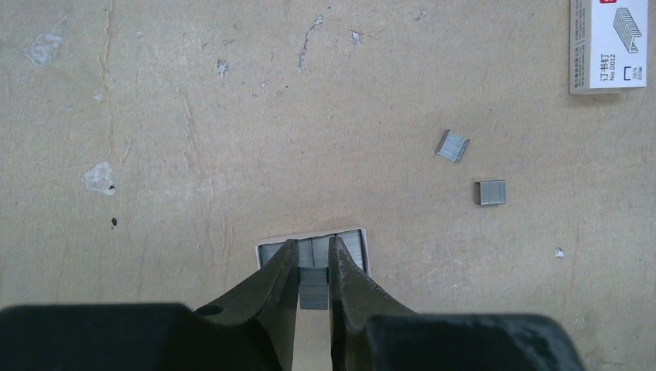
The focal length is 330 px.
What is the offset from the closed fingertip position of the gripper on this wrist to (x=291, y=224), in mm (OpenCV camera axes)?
(-14, -6, 29)

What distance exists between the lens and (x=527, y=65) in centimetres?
18.0

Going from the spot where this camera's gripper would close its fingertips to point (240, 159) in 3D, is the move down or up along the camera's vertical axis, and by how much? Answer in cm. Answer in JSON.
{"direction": "up", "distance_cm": 4.0}

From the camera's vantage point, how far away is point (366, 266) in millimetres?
180

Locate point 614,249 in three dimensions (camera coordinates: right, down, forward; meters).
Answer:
(0.163, 0.035, 0.190)

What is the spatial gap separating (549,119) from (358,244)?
4.98 inches

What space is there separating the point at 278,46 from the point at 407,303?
154 mm

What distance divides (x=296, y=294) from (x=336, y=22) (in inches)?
5.38

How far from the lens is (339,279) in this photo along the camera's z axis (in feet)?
0.310

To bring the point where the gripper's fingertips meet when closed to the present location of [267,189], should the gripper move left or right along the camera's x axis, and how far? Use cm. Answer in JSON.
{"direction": "left", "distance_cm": 2.7}

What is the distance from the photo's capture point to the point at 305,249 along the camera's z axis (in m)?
0.172

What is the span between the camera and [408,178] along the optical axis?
180mm

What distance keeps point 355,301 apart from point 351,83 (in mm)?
126

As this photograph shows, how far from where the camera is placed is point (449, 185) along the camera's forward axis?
0.595 ft

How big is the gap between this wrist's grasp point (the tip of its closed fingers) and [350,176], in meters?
0.046

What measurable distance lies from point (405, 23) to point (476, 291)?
5.98 inches

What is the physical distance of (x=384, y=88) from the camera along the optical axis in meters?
0.176

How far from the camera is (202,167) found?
173 millimetres

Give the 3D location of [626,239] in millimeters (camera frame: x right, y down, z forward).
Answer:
(170, 29, 190)

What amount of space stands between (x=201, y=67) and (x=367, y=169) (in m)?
0.101

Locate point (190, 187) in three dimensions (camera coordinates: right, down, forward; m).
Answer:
(-0.074, -0.001, 0.173)

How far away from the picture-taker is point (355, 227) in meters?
0.179
